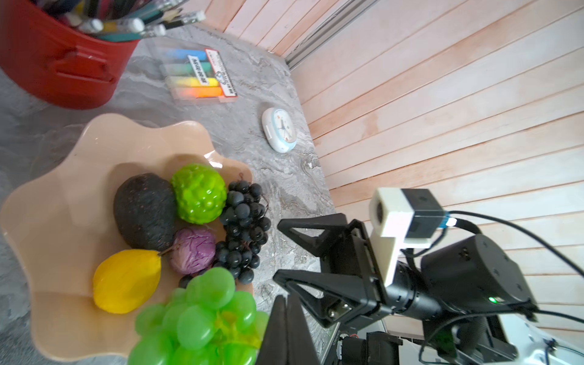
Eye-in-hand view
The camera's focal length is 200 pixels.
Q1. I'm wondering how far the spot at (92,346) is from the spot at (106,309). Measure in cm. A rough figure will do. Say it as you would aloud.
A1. three centimetres

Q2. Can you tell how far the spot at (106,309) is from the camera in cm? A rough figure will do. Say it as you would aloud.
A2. eighteen centimetres

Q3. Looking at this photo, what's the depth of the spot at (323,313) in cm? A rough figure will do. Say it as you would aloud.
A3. twenty centimetres

